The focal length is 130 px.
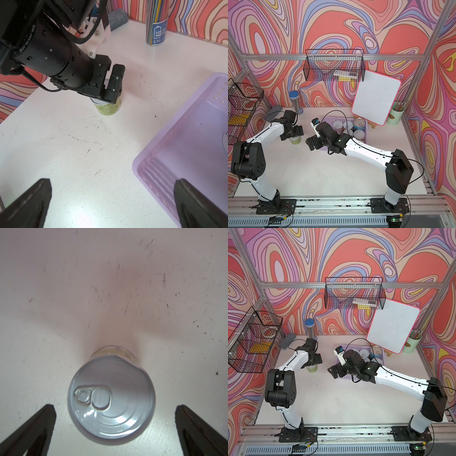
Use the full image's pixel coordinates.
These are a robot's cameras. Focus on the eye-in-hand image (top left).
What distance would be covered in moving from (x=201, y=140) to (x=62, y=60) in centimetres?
31.5

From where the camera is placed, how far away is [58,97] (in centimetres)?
44.4

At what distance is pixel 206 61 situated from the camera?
0.377 metres

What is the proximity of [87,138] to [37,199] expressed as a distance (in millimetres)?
273

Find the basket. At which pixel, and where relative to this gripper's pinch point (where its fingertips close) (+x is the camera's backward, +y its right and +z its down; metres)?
(171, 128), offset (-0.145, 0.108, -0.025)

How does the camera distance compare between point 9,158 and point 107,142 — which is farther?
point 9,158

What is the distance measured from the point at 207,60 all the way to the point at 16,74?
46.6 cm

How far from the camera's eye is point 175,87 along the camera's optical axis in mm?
361

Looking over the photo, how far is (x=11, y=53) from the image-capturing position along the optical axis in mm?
133

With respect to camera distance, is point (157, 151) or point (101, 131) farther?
point (101, 131)

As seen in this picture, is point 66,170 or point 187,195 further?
point 66,170

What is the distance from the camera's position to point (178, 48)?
420mm

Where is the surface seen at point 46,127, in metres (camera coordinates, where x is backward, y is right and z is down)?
(-0.399, -0.209, 0.038)

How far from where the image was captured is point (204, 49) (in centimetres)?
39.6

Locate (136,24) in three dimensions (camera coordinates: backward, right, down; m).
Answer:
(-0.520, 0.090, -0.342)

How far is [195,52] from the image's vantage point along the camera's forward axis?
400 mm

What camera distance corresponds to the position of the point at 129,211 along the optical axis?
26.2cm

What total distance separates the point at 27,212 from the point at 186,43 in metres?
0.528
